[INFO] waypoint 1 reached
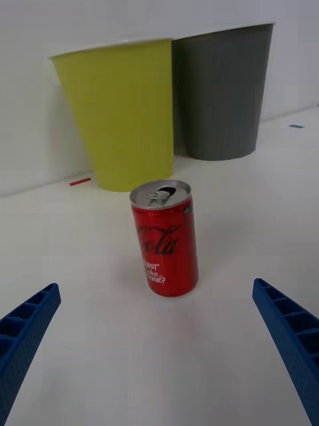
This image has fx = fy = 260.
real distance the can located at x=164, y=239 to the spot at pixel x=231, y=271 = 9.5 centimetres
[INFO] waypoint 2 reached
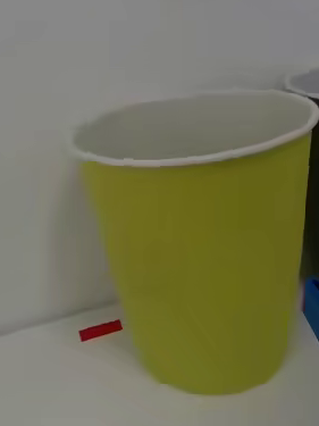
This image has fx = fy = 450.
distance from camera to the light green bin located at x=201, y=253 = 32.9 centimetres
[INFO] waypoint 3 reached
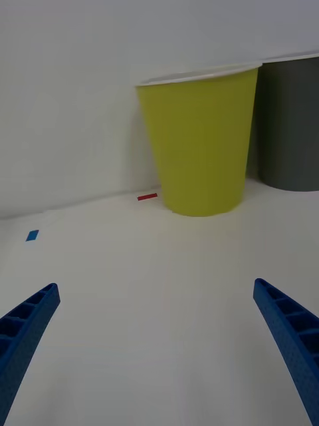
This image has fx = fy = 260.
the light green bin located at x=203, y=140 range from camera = 39.5 centimetres
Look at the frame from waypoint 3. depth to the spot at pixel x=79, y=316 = 32.1 centimetres
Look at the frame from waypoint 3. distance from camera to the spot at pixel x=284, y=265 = 34.0 centimetres
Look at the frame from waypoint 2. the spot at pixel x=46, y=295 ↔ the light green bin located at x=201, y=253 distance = 25.6 centimetres
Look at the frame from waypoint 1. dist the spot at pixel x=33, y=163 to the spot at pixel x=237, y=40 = 44.8 centimetres
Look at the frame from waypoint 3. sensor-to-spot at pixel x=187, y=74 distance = 50.9 centimetres
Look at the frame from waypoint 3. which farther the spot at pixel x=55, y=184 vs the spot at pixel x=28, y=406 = the spot at pixel x=55, y=184
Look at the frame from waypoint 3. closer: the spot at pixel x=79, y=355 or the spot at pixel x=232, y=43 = the spot at pixel x=79, y=355
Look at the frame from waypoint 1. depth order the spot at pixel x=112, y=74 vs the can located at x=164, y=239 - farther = the spot at pixel x=112, y=74
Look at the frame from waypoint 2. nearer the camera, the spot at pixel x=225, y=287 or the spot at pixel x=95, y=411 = the spot at pixel x=225, y=287
